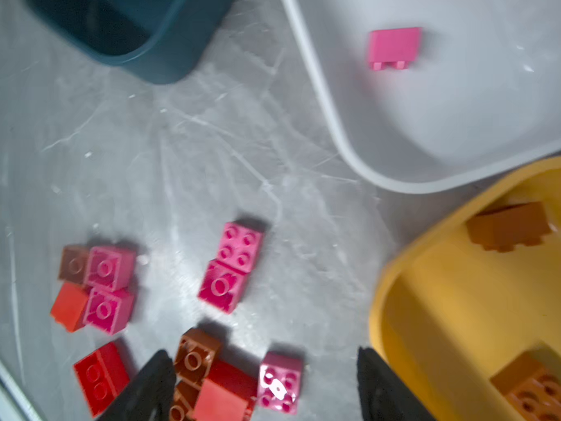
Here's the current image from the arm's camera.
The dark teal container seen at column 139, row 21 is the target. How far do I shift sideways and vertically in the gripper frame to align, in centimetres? Move the gripper 12 cm left and 12 cm up.
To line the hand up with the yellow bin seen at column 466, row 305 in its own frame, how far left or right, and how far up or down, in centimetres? The sideways and vertical offset from the gripper's axis to the yellow bin seen at column 466, row 305 is 15 cm right and 6 cm down.
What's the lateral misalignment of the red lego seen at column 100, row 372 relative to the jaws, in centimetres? Around 15 cm left.
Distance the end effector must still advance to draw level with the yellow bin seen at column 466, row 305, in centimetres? 9 cm along the approach axis.
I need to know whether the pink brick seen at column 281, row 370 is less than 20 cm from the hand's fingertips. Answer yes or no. yes
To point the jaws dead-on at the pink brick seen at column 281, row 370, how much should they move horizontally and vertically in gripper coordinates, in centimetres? The in-plane displacement from the gripper axis to the pink brick seen at column 281, row 370 amounts to 2 cm right and 11 cm down.
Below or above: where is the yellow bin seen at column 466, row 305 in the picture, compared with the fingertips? The yellow bin seen at column 466, row 305 appears above the fingertips in the picture.
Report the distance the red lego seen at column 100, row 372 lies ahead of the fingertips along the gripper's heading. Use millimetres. 100 mm along the approach axis.
